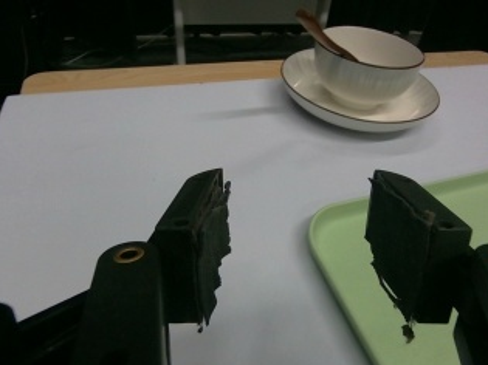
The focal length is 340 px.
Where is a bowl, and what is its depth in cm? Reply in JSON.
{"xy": [366, 82], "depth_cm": 33.1}
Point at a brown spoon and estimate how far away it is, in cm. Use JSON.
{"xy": [305, 17], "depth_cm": 26.6}
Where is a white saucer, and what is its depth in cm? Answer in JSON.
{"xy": [406, 109], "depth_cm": 38.3}
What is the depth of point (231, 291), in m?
0.212
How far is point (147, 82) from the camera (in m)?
0.434
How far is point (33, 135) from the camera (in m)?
0.303
